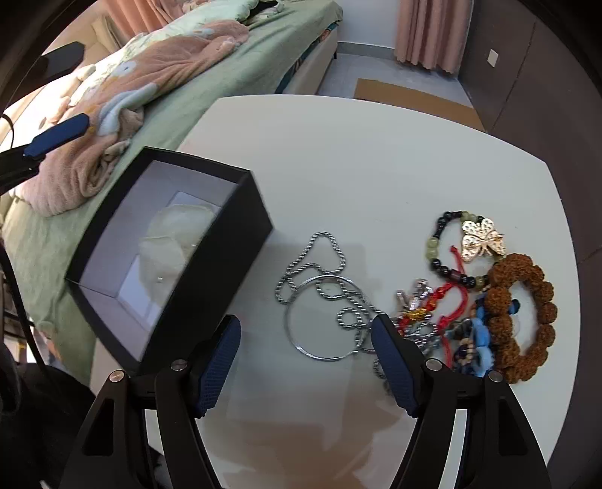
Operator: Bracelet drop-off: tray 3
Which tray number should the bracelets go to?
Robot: Tray 3
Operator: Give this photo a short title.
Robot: Bracelets and an open box on a table
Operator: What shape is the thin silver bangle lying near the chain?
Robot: A round ring
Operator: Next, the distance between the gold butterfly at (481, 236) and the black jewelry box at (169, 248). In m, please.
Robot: 0.221
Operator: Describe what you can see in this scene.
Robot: A white table holds an open black box and a pile of bracelets, beads and a silver chain. Behind it is a bed with a green sheet and a pink fleecy cloth on it. Dark gripper jaws reach in from the bottom of the view.
